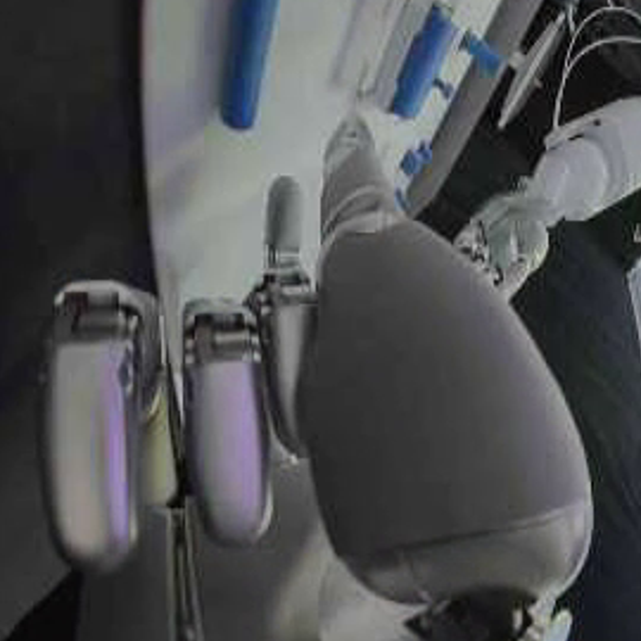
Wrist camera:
Operator: In three-dimensional space, how far apart are the spot at (115, 5) and the spot at (305, 117)? [cm] Digits only.
Robot: 11.0
Operator: Work out how far the spot at (599, 198) is from the spot at (578, 148). [cm] Digits only.
Robot: 6.4
Operator: Is it the case that the spot at (93, 191) lies farther from the camera than the spot at (169, 212)?
Robot: no
Operator: Give the depth of the spot at (115, 5) relative to the camera. [cm] Digits only.
Robot: 5.9
Operator: What's the difference between how far the spot at (599, 198) is and how far the spot at (305, 117) is from the camera? [cm] Digits only.
Robot: 15.9
Operator: Which would the camera see as farther away: the spot at (459, 8) or the spot at (578, 148)?
Robot: spot at (578, 148)
Operator: Quick check: how far is the spot at (93, 191) from the spot at (169, 212)? [cm] Digits only.
Robot: 3.6
